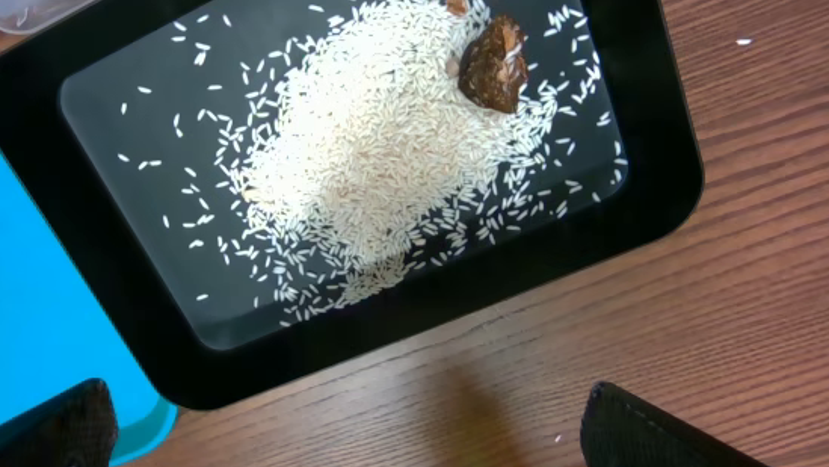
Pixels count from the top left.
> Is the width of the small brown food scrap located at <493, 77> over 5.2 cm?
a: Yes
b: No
b
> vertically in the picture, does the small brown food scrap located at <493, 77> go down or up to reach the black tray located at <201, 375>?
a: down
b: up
a
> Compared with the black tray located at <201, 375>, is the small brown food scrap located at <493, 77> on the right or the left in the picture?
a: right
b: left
a
